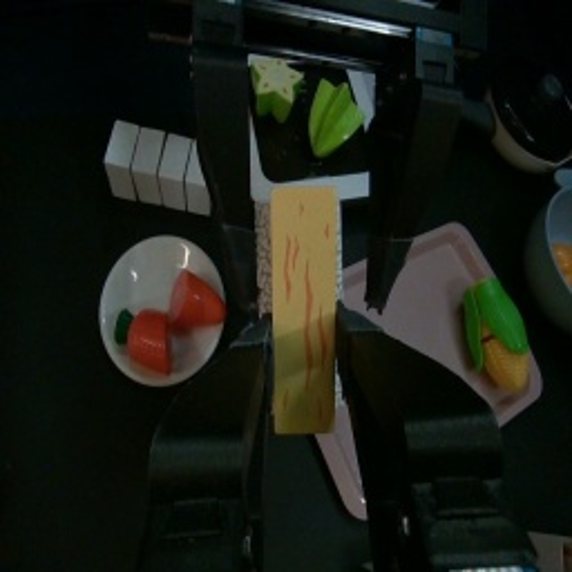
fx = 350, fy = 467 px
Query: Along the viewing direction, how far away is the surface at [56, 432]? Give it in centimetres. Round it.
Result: 24 cm.
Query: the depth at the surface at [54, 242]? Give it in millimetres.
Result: 282 mm.
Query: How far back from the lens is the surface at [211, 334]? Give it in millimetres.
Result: 266 mm.
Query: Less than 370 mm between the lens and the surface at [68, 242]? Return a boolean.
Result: True
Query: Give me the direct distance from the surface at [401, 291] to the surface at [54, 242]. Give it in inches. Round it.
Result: 12 in.
